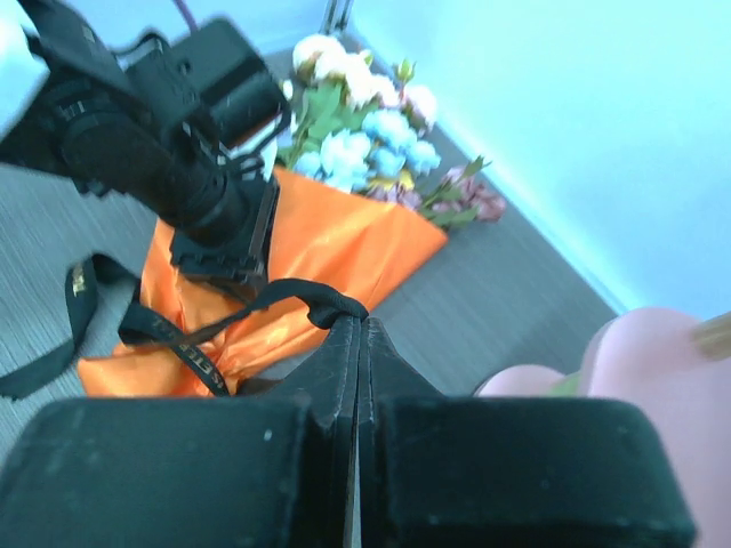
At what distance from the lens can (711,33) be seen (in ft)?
1.396

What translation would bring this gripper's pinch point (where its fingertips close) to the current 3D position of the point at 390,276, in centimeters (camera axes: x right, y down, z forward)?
(2.5, -1.5, 28.3)

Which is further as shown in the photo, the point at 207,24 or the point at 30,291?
the point at 30,291

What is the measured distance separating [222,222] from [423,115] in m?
0.381

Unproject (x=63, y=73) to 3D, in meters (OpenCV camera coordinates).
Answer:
(-0.124, -0.082, 0.181)

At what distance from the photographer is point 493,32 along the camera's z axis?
0.578 metres

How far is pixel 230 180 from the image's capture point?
31.6cm

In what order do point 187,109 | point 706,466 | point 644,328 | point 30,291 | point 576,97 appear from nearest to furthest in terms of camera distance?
point 187,109 < point 706,466 < point 644,328 < point 30,291 < point 576,97

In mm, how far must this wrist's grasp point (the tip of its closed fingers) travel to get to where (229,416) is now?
116

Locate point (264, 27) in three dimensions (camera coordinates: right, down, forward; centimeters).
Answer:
(-15.6, -37.3, 67.4)

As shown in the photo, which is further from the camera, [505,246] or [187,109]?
[505,246]

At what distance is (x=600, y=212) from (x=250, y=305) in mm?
469

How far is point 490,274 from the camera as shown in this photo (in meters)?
0.563

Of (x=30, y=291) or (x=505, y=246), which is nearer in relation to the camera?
(x=30, y=291)

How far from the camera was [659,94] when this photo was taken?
47.7 centimetres

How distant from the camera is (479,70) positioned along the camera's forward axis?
619 millimetres

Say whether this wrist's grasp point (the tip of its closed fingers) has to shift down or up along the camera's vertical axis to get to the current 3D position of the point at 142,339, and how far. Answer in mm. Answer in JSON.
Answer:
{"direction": "down", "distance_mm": 35}

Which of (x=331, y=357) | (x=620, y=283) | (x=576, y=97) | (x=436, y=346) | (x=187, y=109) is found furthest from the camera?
(x=620, y=283)

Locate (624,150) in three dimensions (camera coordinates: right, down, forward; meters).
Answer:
(0.307, -0.147, 0.529)

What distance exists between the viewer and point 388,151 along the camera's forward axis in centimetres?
55.2

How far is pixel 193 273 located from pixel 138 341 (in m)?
0.071

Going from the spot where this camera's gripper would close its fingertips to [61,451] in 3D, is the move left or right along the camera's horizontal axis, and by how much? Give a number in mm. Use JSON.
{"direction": "left", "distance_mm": 19}

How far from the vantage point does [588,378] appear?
29.6cm

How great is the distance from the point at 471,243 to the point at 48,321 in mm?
462

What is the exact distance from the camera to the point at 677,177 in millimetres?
501

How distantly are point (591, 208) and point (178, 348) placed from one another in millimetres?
530

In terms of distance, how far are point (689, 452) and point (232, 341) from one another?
348 mm
